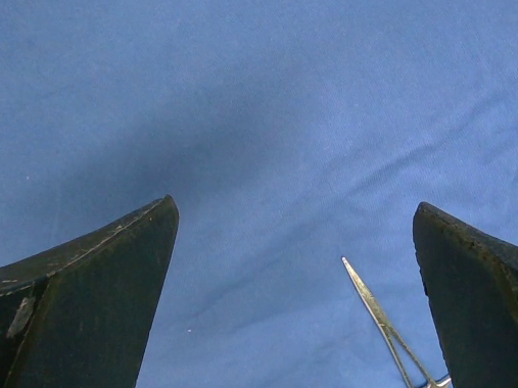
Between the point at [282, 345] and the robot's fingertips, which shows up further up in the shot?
The robot's fingertips.
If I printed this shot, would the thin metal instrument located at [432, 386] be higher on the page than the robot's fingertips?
No.
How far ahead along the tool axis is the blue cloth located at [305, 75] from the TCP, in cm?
Approx. 10.3cm.
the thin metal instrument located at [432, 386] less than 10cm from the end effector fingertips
No.
